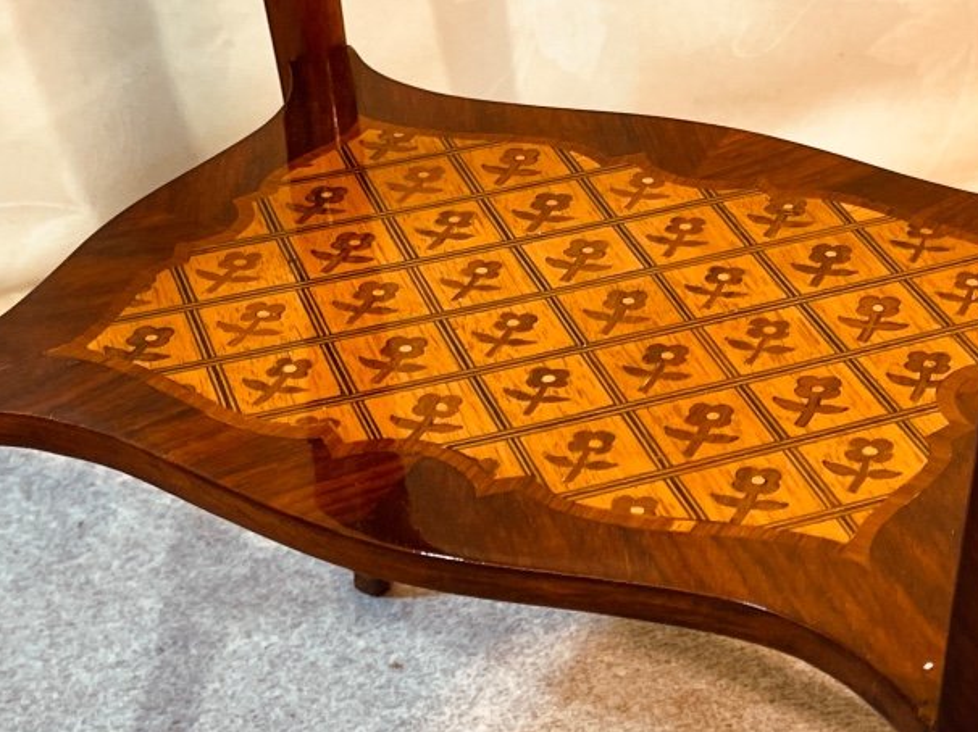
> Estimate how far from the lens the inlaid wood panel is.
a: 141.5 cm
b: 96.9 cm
b
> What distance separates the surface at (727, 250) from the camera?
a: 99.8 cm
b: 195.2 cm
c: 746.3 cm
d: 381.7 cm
a
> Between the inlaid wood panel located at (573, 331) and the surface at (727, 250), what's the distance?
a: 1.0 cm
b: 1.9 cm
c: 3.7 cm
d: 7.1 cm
d
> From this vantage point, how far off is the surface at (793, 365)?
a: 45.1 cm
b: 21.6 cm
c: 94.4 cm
c
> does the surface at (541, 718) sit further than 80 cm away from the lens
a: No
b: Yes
b
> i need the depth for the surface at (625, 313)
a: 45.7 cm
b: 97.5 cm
b
